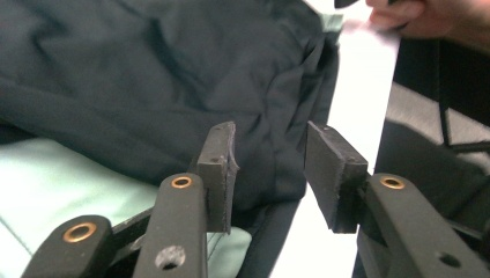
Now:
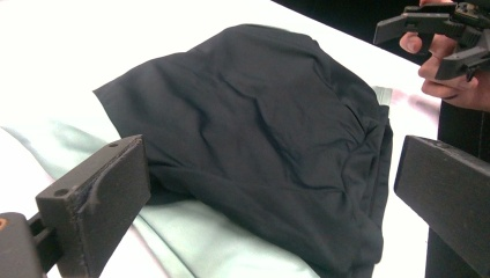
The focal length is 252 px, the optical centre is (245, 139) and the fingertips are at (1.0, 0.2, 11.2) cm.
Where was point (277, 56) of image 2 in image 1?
out of view
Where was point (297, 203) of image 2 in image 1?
[188, 127]
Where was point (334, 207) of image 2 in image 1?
[242, 132]
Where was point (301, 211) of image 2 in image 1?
[189, 137]
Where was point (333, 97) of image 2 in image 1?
[266, 17]
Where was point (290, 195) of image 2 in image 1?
[179, 118]
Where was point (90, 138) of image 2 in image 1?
out of view
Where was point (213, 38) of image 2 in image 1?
out of view
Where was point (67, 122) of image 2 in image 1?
out of view
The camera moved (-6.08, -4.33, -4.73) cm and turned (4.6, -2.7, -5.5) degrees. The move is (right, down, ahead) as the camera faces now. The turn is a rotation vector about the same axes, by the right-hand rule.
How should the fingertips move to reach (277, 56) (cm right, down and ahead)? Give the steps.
In image 1: out of view, so can't triangulate
Depth: about 29.6 cm
Right of the camera: about 3.9 cm
Down from the camera: about -9.8 cm
Offset = (right, down, depth) - fingertips = (3.9, -9.8, 29.6) - (1.0, 0.2, 11.2) = (2.9, -10.0, 18.4) cm
Between the fingers? no
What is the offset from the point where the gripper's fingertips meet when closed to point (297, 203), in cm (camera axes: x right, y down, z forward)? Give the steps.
In image 1: (188, 127)
Lens distortion: small
With the camera's turn undone = (188, 127) rotated by (-4.6, 2.7, 5.5) degrees = (201, 142)
Disparity in x = 201 - 297 = -96 px
Pixels from centre = 201 - 245 = -44 px
Depth = (focal length * move right - pixels from centre * move ahead) / disparity = (252 * (-6.08) - (-44) * (-4.73)) / (-96) = (-1532.16 - 208.12) / (-96) = -1740.28 / (-96) = 18.1 cm
Right of the camera = (x - centre x) * depth / focal length = (297 - 245) * 18.1 / 252 = 3.7 cm
Down from the camera = (y - centre y) * depth / focal length = (203 - 139) * 18.1 / 252 = 4.6 cm
Offset = (right, down, depth) - fingertips = (3.7, 4.6, 18.1) - (1.0, 0.2, 11.2) = (2.7, 4.4, 6.9) cm
Between the fingers? no
